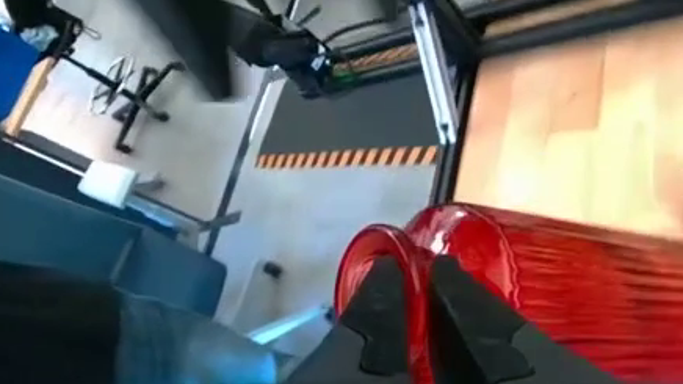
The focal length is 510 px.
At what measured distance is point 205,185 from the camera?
8.002 ft

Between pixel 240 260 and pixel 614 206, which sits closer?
pixel 614 206

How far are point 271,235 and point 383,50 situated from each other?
4.552 feet

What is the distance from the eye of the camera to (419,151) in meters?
1.687

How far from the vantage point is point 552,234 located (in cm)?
13.4

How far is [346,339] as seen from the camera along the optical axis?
0.069 metres

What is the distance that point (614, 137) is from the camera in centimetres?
45.0

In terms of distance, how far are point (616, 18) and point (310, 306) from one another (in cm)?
138.8

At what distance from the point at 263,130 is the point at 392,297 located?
7.577ft

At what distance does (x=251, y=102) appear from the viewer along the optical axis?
8.236 ft

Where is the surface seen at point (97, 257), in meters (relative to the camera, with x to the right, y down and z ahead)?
(-0.680, 0.184, 1.423)

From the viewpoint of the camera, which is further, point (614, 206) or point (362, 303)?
point (614, 206)

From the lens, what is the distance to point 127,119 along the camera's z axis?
10.448ft

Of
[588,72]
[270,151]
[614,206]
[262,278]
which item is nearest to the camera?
[614,206]

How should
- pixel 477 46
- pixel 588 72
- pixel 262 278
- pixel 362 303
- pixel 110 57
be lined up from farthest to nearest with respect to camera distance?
pixel 110 57 → pixel 262 278 → pixel 477 46 → pixel 588 72 → pixel 362 303

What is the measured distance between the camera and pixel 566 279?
0.422 ft

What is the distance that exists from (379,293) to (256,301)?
73.46 inches

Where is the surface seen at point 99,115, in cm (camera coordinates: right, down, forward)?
(-155.4, -49.2, 328.7)

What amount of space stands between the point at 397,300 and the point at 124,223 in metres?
1.533

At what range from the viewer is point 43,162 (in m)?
1.634

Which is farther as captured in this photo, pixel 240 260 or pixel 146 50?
pixel 146 50

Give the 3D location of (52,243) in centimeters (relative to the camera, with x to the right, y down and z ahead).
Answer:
(-75.5, 13.6, 133.2)

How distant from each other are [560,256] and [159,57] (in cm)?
373.8
